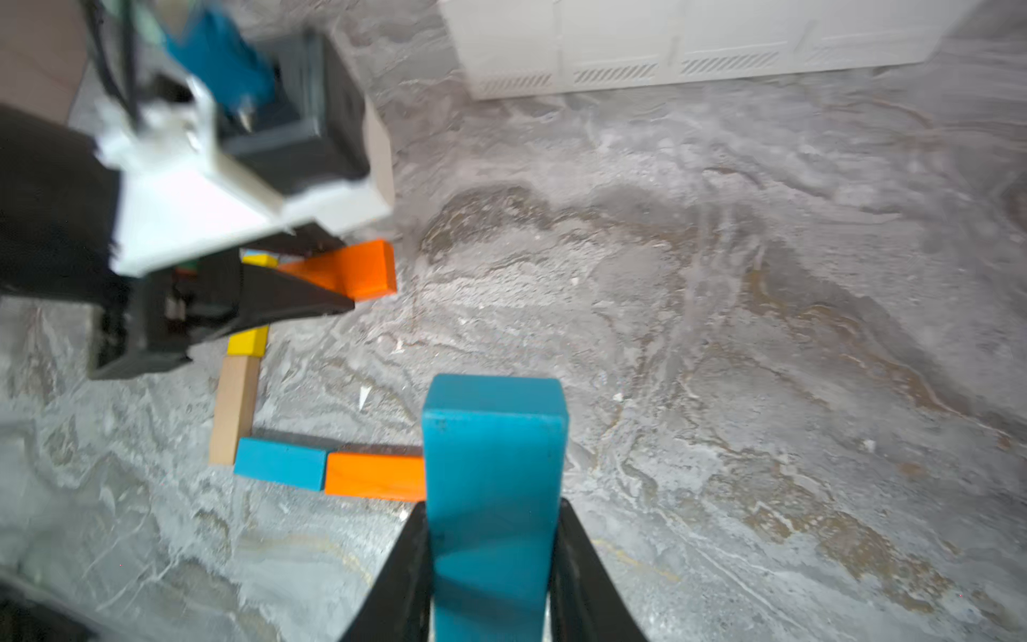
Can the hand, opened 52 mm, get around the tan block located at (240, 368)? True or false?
true
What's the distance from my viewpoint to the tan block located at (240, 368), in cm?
Depth: 33.0 cm.
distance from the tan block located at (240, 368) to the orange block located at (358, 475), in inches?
I'd say 6.0 in.
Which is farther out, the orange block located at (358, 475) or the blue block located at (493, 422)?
The orange block sits farther back.
